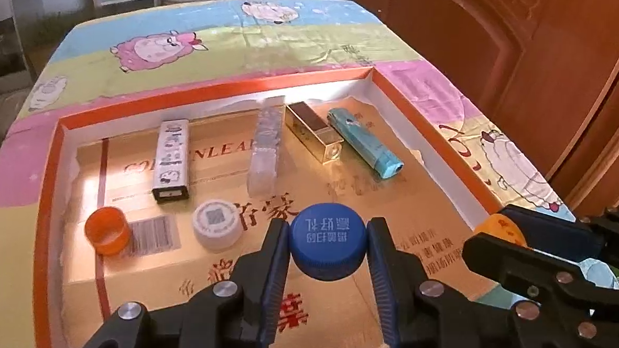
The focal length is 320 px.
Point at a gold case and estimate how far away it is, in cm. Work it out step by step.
Pixel: (315, 130)
Edge pixels: (288, 104), (338, 158)
Size in the image = sqrt((338 - 288)^2 + (158 - 104)^2) = 74 px
Physical size: about 6.2 cm
Depth = focal length * physical size / size in the image = 320 * 6.2 / 74 = 26.8 cm
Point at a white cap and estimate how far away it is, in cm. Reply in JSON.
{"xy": [216, 224], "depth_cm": 17.4}
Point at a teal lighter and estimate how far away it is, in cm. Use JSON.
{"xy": [365, 148], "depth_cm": 25.1}
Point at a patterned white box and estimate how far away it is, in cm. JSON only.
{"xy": [172, 161], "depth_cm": 20.6}
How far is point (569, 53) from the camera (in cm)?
42.7
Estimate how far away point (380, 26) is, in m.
0.511
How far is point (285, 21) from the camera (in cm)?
46.0
